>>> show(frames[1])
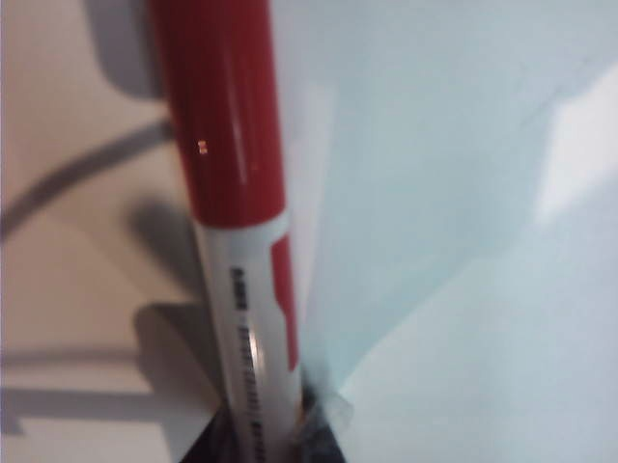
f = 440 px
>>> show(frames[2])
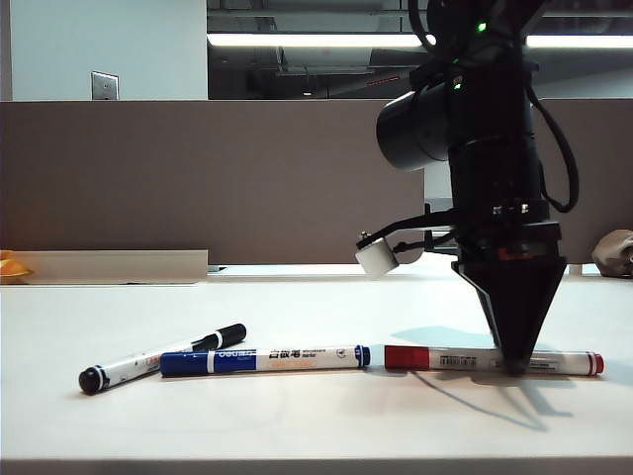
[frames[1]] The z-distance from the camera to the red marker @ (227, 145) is 6.7cm.
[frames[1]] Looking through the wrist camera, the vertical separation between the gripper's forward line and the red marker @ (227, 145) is 5.8cm up.
